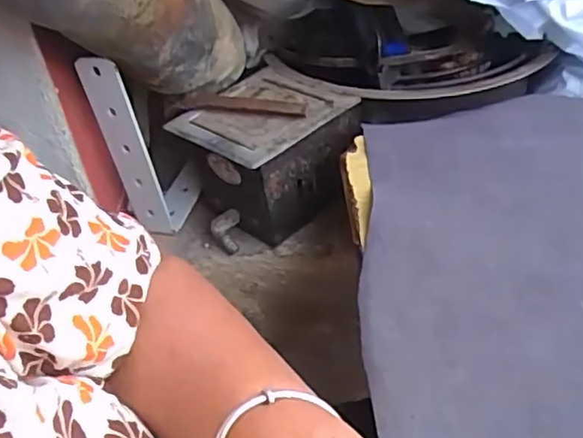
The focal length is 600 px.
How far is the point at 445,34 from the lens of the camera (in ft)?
2.255

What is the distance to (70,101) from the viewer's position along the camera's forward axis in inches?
20.24

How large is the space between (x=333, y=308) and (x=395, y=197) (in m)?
0.216

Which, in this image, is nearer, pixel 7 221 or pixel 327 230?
pixel 7 221

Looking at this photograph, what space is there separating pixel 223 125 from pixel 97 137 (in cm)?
11.5

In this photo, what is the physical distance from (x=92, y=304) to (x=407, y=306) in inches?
7.90

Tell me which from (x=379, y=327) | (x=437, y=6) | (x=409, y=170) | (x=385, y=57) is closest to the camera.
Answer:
(x=379, y=327)

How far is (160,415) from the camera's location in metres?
0.282

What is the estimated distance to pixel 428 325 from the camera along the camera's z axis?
14.74 inches

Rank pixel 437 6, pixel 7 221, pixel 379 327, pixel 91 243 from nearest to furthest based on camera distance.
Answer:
pixel 7 221 < pixel 91 243 < pixel 379 327 < pixel 437 6

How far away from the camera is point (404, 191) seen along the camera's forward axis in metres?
0.484

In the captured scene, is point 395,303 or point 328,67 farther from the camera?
point 328,67

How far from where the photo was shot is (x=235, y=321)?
0.311 metres

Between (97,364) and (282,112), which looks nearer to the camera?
(97,364)

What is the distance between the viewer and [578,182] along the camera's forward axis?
18.96 inches

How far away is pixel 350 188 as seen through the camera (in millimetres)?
492

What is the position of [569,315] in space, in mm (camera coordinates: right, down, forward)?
(177, 61, 378)

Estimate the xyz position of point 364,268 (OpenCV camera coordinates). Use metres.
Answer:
(0.051, 0.035, 0.421)

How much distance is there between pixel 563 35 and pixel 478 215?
24.9 centimetres

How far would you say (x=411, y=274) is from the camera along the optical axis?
1.333 ft

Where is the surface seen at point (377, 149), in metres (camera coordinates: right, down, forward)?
(0.076, -0.061, 0.529)

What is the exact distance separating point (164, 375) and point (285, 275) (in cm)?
32.2

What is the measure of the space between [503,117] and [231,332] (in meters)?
0.389
